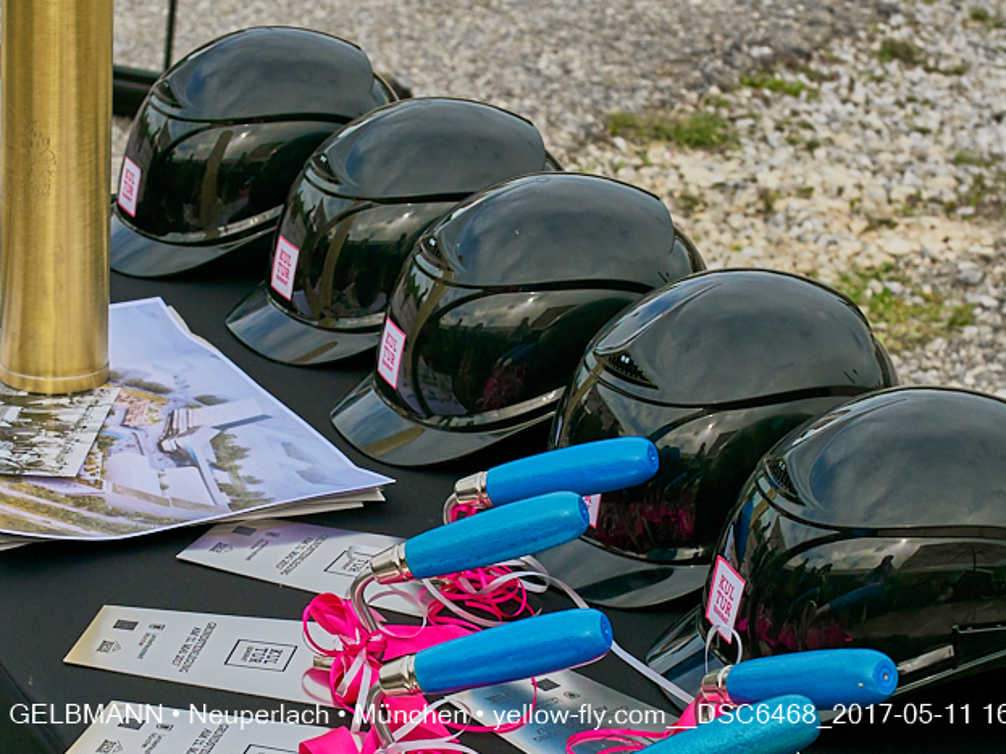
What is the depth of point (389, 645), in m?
1.259
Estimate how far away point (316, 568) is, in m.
1.413
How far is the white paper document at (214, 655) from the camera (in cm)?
127.1
